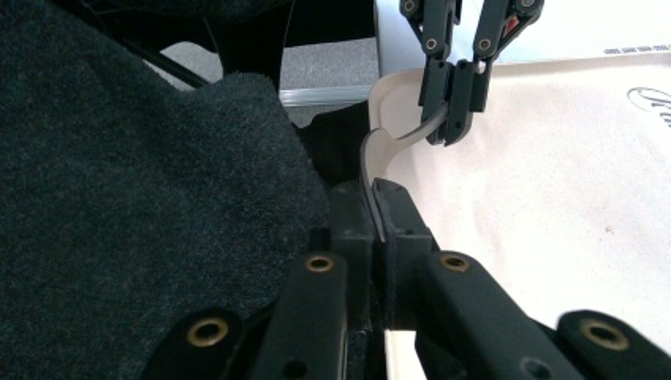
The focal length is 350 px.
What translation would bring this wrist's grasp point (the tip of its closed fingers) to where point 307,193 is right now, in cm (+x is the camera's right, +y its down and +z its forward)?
(-2.6, -0.4, 10.2)

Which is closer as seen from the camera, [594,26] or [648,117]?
[648,117]

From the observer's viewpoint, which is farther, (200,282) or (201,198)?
(201,198)

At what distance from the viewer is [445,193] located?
22.5cm

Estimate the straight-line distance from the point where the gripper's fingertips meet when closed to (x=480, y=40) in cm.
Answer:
10.5

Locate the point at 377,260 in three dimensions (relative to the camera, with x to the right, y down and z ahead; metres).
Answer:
(0.010, 0.017, 0.084)

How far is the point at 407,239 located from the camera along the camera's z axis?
77 millimetres

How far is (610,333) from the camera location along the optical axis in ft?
0.183

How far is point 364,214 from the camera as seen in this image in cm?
9.2

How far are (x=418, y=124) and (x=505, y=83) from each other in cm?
8.8

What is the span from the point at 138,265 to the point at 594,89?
13.63 inches

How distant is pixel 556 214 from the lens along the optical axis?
8.18 inches

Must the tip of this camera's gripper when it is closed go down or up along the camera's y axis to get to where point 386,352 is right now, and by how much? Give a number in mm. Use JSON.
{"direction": "down", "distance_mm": 70}

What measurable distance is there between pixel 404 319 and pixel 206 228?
0.158 metres

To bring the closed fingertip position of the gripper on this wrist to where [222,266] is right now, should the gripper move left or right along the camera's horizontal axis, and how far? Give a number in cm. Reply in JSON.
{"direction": "left", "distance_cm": 7.3}

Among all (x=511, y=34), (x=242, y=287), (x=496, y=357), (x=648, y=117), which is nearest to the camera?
(x=496, y=357)

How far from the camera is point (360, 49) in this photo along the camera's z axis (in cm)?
175.1

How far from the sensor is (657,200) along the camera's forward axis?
206mm

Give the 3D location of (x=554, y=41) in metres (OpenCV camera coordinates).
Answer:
(0.204, -0.137, 0.317)

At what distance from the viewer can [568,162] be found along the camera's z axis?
230mm

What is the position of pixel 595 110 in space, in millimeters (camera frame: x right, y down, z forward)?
(196, -60, 257)

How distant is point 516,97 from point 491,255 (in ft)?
0.481

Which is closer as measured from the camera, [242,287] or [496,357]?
[496,357]

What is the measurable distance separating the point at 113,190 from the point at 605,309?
0.895ft

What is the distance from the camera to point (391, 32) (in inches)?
13.78

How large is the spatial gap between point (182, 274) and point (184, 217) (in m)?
0.036

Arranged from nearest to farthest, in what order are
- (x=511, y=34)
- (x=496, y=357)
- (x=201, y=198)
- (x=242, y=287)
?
1. (x=496, y=357)
2. (x=511, y=34)
3. (x=242, y=287)
4. (x=201, y=198)
